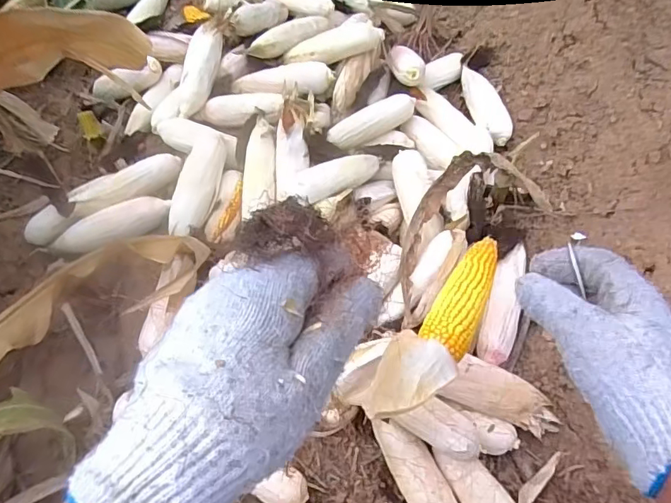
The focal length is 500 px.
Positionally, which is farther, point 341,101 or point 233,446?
point 341,101

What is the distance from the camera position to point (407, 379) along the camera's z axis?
43.5 centimetres

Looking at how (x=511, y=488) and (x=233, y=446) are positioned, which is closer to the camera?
(x=233, y=446)

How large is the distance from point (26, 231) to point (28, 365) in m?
0.247

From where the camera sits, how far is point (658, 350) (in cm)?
28.3

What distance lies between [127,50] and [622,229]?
76.2 centimetres

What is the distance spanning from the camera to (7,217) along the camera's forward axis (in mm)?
887

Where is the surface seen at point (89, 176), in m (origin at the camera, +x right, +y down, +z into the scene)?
(-0.472, -0.145, 0.953)

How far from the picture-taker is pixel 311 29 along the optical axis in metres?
1.021

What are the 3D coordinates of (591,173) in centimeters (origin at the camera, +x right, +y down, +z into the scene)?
(43.5, -13.3, 84.3)

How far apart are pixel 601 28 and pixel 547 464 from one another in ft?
2.601

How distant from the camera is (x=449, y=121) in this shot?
0.946 metres

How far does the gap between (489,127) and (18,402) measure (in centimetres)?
84.3

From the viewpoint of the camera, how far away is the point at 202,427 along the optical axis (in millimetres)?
191

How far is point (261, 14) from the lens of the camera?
1022mm

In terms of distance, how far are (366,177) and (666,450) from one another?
0.652 meters

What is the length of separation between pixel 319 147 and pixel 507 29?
1.692ft

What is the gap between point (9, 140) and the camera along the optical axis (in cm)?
88.5

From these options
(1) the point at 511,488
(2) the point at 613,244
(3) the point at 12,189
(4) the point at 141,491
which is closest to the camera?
(4) the point at 141,491

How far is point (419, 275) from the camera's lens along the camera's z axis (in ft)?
2.411

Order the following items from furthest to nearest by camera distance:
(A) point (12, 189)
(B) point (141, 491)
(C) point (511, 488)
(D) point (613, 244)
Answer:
(A) point (12, 189)
(D) point (613, 244)
(C) point (511, 488)
(B) point (141, 491)

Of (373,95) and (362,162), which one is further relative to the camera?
(373,95)

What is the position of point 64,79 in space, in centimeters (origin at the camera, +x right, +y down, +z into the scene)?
(-59.4, -37.8, 108.8)
